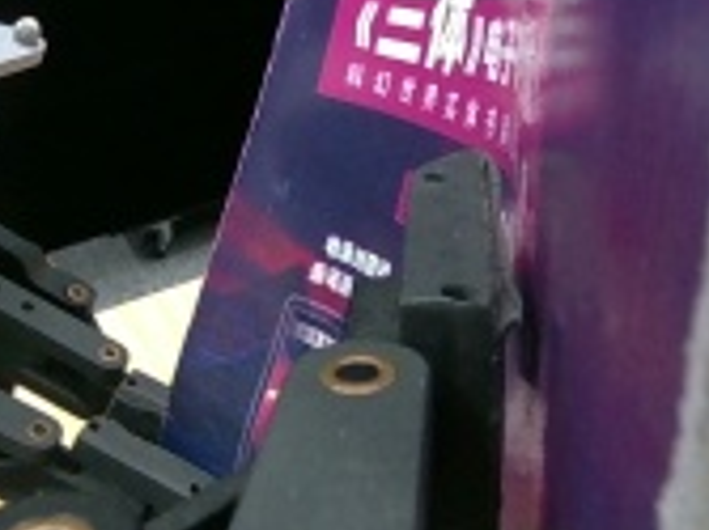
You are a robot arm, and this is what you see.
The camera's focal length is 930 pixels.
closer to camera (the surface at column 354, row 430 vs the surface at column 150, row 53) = The surface at column 354, row 430
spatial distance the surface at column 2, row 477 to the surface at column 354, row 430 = 16.7 cm
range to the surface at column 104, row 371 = 23.9 cm
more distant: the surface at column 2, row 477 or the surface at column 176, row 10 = The surface at column 176, row 10
